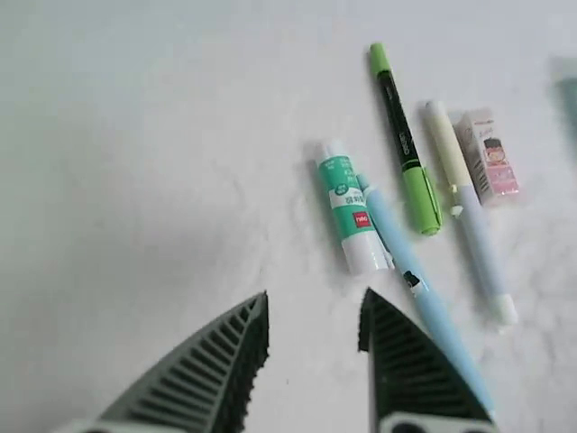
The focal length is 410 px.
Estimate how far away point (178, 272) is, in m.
0.204
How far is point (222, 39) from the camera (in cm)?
23.2
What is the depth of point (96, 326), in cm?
19.9
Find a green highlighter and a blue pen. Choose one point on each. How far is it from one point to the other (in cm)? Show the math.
Green highlighter: pixel (427, 216), depth ≈ 20.1 cm
Blue pen: pixel (434, 313), depth ≈ 19.6 cm
Offset across the image ≈ 4.6 cm
Depth offset = 20.1 - 19.6 = 0.5 cm
Total distance = sqrt(offset across the image^2 + depth offset^2) = sqrt(4.6^2 + 0.5^2) = 4.6 cm
